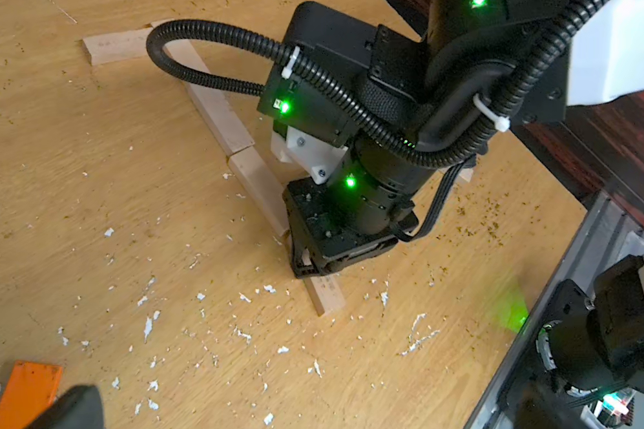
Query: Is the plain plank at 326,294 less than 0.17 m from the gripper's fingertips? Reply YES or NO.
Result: NO.
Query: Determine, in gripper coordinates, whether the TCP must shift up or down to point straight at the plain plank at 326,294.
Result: Down.
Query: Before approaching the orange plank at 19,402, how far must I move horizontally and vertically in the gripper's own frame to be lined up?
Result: 0.176 m left / 0.164 m down.
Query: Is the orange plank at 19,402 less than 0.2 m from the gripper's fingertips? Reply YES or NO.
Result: NO.
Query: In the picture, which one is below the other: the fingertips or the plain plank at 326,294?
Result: The fingertips.
